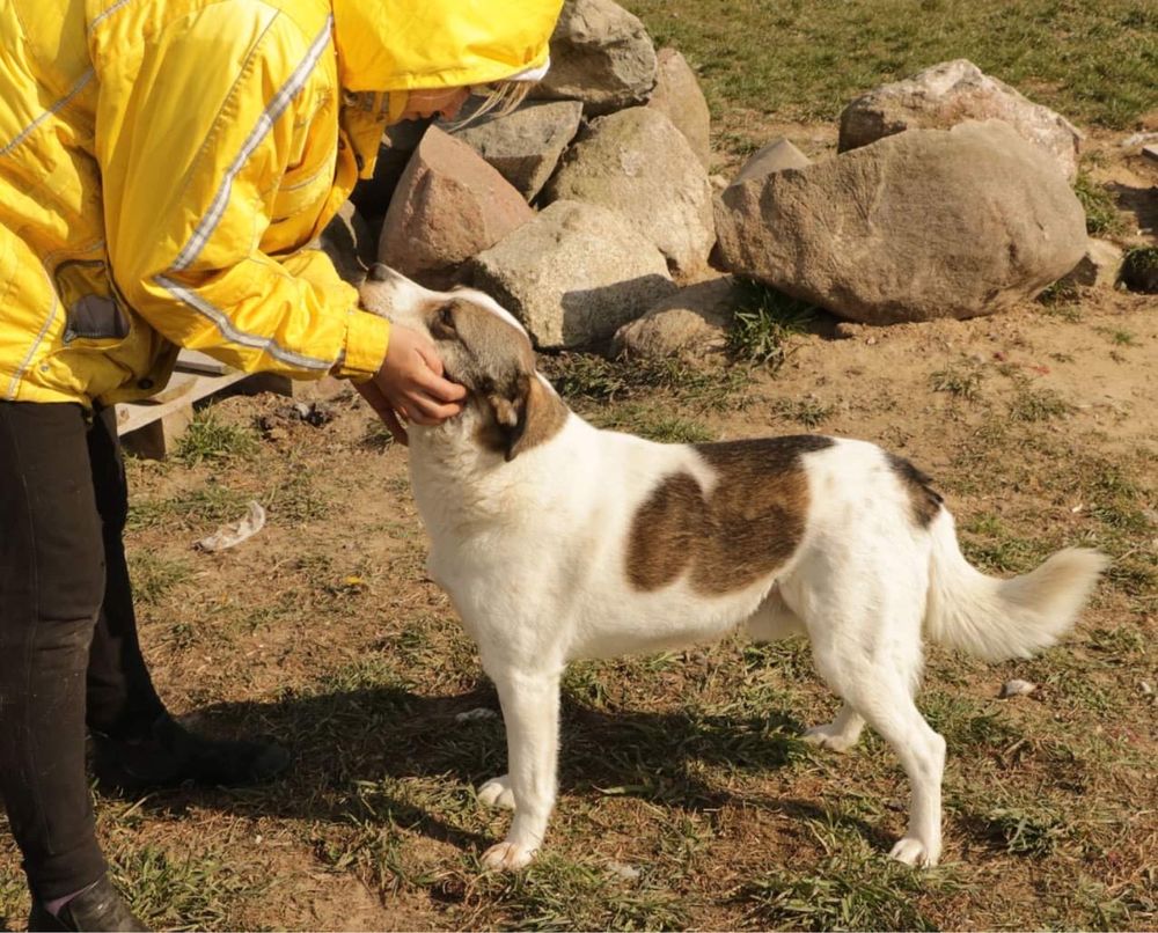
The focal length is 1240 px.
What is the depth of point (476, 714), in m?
4.379
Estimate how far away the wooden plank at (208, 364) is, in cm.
684.0
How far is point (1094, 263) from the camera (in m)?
7.531
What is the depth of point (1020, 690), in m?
4.391
